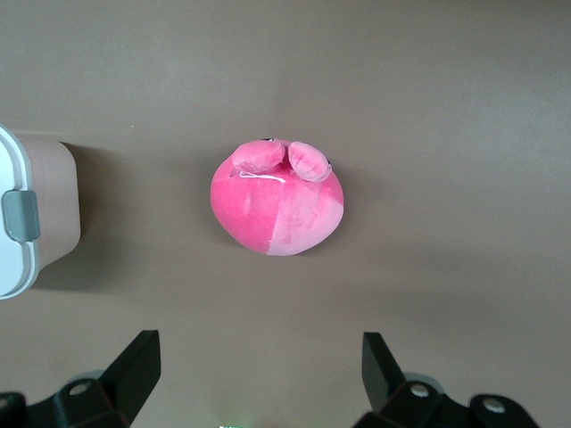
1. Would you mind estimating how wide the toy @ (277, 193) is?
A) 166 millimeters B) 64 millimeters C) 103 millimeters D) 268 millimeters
A
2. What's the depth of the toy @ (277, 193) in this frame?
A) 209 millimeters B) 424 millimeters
B
